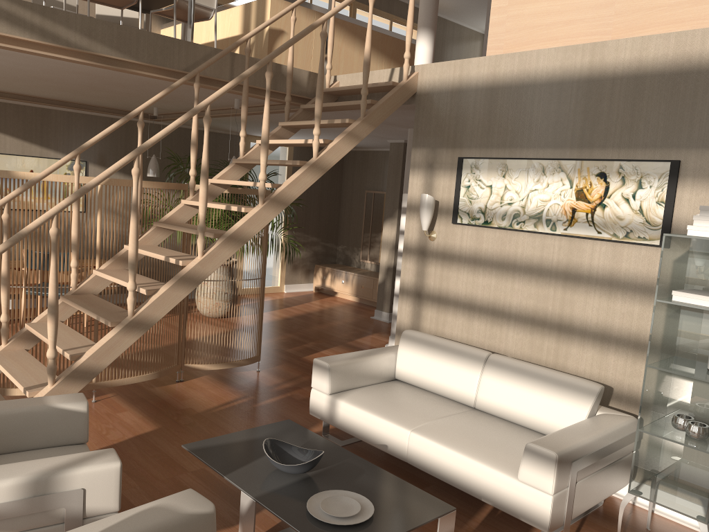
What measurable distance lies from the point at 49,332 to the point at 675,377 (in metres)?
3.27

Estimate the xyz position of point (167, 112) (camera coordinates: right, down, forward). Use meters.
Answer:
(-2.30, -1.89, 7.58)

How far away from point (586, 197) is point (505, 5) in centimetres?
162

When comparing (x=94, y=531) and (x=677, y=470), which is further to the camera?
(x=677, y=470)

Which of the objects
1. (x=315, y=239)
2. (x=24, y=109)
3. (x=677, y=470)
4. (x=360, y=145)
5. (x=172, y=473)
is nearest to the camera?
(x=677, y=470)

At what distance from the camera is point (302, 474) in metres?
2.98

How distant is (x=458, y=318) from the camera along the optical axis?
179 inches

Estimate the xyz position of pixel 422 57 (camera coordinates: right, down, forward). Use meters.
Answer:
(0.70, -2.17, 6.41)

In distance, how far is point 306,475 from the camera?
9.77 ft

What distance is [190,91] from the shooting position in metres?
5.65

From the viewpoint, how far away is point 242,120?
16.0 feet

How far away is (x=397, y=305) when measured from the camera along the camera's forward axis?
6.73m

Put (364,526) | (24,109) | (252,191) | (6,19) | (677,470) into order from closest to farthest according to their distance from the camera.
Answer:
(364,526), (677,470), (6,19), (252,191), (24,109)

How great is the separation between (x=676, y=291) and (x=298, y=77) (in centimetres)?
360

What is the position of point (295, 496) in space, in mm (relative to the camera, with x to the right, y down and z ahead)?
(-264, 1038, 2769)

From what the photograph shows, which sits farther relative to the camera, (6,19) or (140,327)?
(6,19)

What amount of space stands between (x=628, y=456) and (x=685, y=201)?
1439 mm

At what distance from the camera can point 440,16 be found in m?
11.5

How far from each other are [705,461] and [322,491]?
1935mm

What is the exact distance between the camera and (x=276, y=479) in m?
2.92

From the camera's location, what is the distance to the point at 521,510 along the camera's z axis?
9.58 feet

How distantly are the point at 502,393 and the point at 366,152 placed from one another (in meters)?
6.83

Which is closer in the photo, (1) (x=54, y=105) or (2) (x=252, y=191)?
(2) (x=252, y=191)
